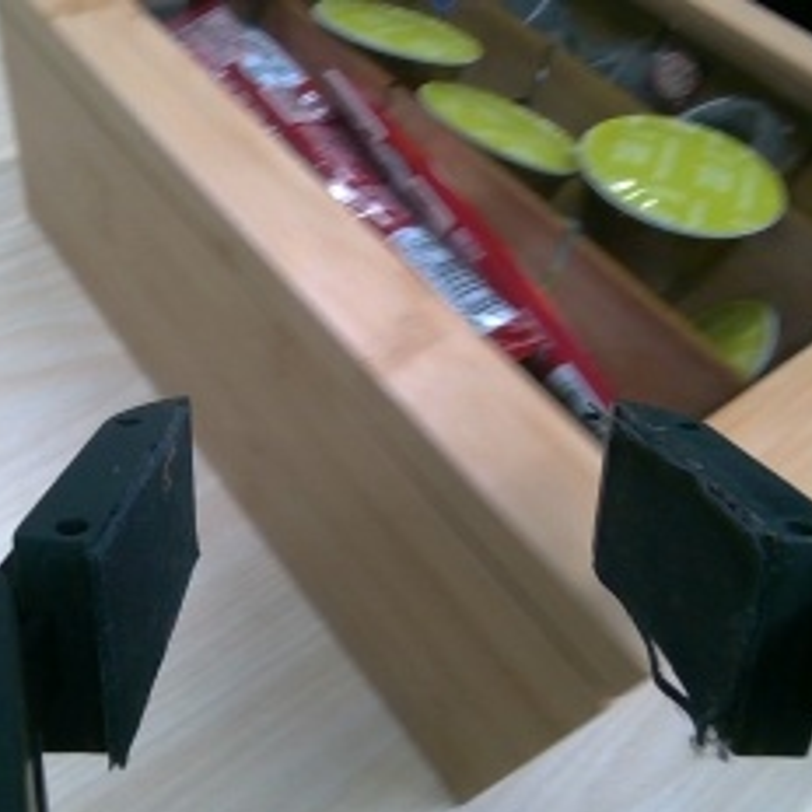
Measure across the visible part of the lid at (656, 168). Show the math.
Physical size ≈ 5.4 cm
Opposite edges: (578, 143), (781, 210)
Size in the image = sqrt((781 - 578)^2 + (210 - 143)^2) = 214 px
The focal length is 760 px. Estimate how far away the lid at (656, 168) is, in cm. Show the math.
Depth = focal length * physical size / size in the image = 760 * 5.4 / 214 = 19.2 cm
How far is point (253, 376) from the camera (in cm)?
16.8
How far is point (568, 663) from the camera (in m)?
0.118
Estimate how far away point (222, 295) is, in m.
0.165
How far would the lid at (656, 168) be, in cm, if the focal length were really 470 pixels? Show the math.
Depth = focal length * physical size / size in the image = 470 * 5.4 / 214 = 11.9 cm
